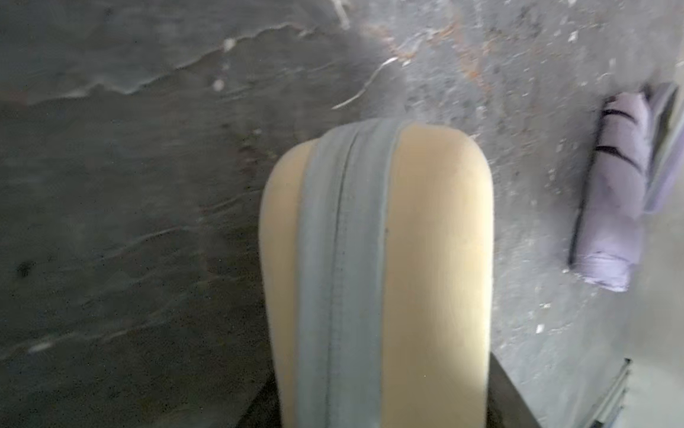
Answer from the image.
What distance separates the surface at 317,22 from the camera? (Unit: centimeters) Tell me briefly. Roughly 11.3 centimetres.
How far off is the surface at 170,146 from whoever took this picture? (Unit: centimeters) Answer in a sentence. It's roughly 9.5 centimetres from the lens.
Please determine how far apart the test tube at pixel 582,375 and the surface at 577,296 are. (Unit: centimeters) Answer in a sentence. I can't answer that: there isn't a test tube in the photo.
